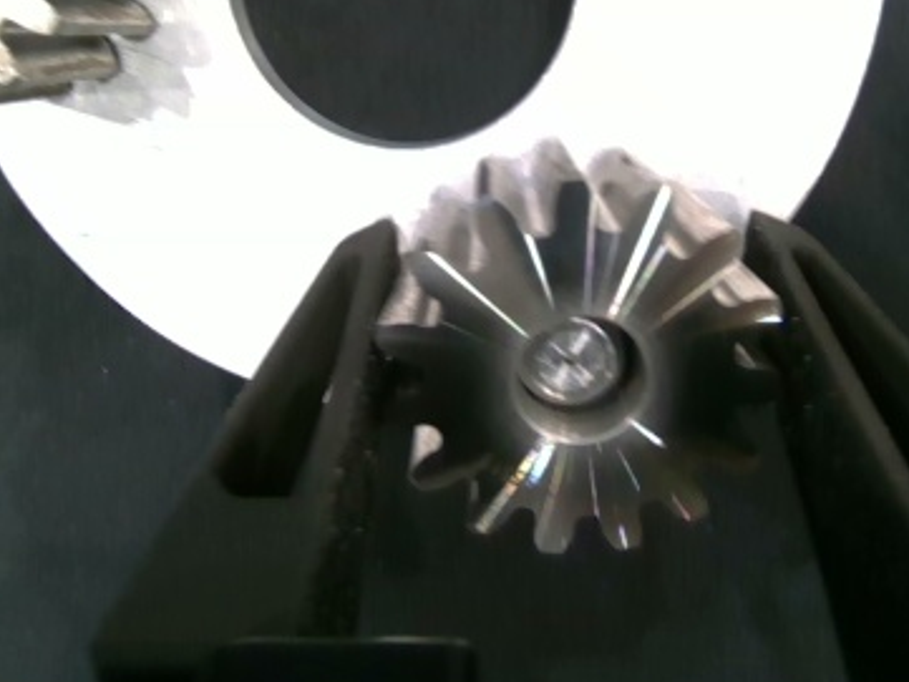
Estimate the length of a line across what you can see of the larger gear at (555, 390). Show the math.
Actual size ~ 4.9 cm
Edge pixels: (476, 530), (672, 184)
Size in the image = sqrt((672 - 476)**2 + (530 - 184)**2) = 398 px
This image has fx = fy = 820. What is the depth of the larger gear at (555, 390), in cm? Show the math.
Distance = focal length * actual size / size in the image = 820 * 4.9 / 398 = 10.1 cm
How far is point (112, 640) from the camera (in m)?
0.064
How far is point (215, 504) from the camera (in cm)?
7.5
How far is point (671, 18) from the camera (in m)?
0.116
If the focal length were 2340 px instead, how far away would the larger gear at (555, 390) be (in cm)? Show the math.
Distance = focal length * actual size / size in the image = 2340 * 4.9 / 398 = 28.8 cm
